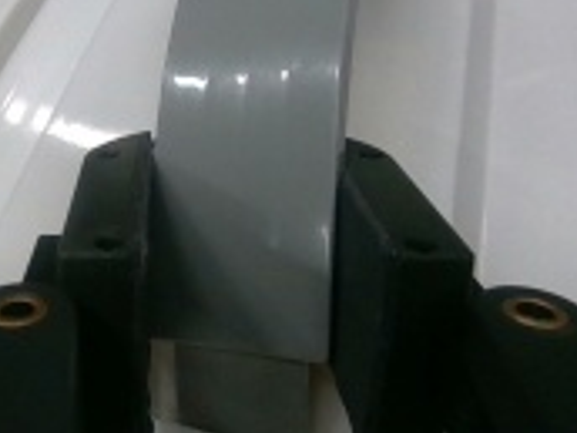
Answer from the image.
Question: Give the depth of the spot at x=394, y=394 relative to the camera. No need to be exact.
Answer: 3 in

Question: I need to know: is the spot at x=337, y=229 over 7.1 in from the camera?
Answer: no

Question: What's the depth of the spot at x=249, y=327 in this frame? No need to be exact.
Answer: 4 in

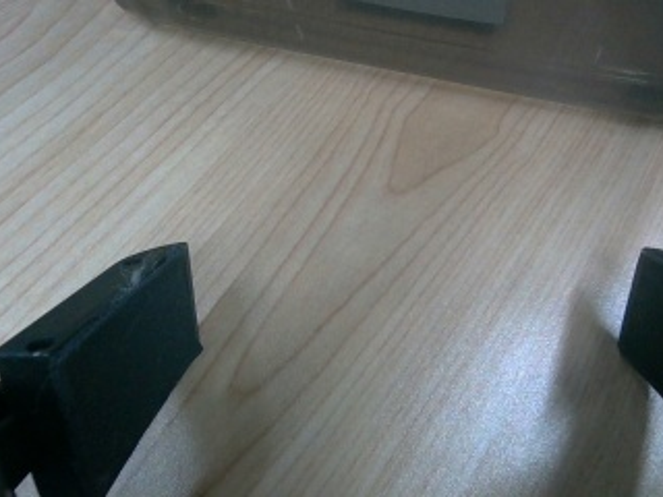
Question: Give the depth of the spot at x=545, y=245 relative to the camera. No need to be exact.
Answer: 4 in

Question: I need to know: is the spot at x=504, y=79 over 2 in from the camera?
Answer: yes

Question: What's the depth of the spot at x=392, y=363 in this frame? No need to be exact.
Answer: 4 in

